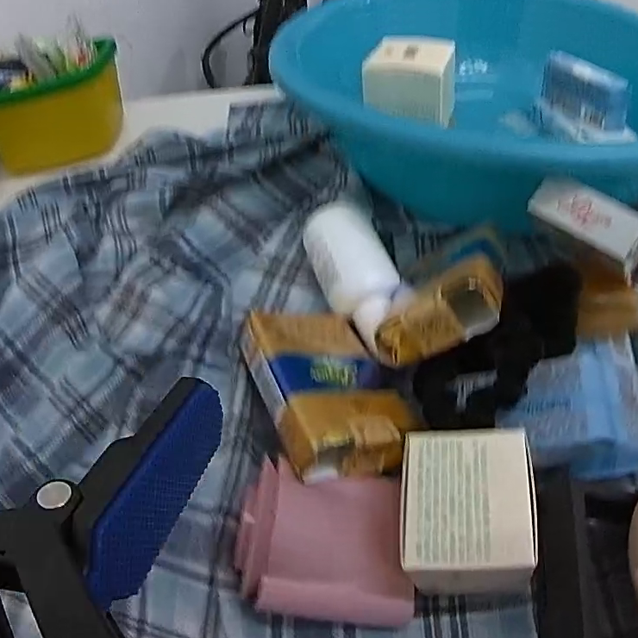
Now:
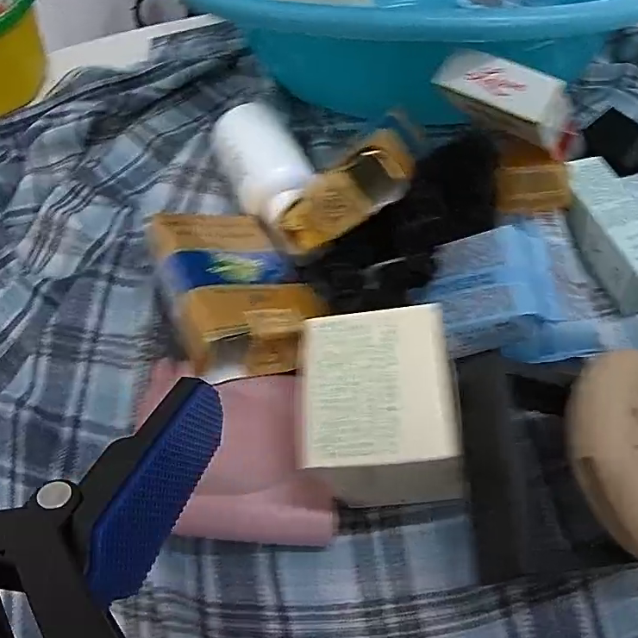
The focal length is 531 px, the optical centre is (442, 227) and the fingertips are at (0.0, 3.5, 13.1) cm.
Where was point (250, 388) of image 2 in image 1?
[347, 488]
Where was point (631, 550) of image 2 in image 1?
out of view
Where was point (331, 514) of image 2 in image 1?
[411, 601]
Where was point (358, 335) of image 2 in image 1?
[452, 454]
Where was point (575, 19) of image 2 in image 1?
out of view
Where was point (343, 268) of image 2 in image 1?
[434, 382]
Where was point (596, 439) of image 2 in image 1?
out of view
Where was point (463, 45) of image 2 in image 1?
[554, 172]
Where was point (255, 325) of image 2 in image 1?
[357, 434]
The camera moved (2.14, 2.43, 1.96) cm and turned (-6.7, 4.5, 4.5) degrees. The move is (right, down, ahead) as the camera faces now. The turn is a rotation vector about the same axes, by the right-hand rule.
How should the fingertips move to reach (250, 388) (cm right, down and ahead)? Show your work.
Match in image 1: (347, 488)
Lens distortion: too large to triangulate
Depth ≈ 16.8 cm
Right of the camera ≈ -6.6 cm
Down from the camera ≈ 5.5 cm
Offset = (right, down, depth) - fingertips = (-6.6, 5.5, 16.8) - (0.0, 3.5, 13.1) = (-6.6, 2.0, 3.7) cm
Would the fingertips close on that exact spot? no
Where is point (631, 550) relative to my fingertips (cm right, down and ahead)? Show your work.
Match in image 1: out of view, so can't triangulate
Depth ≈ 12.6 cm
Right of the camera ≈ 5.5 cm
Down from the camera ≈ 9.4 cm
Offset = (right, down, depth) - fingertips = (5.5, 9.4, 12.6) - (0.0, 3.5, 13.1) = (5.5, 5.9, -0.5) cm
Would the fingertips close on that exact spot? no
